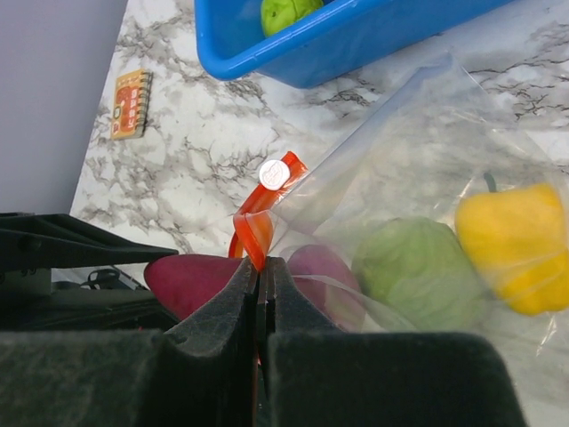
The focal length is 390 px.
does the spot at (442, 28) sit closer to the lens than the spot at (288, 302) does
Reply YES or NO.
NO

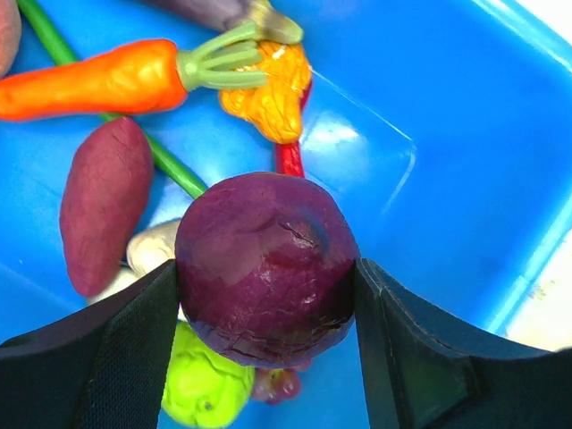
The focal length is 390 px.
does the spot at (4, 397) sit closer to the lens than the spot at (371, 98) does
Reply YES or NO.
YES

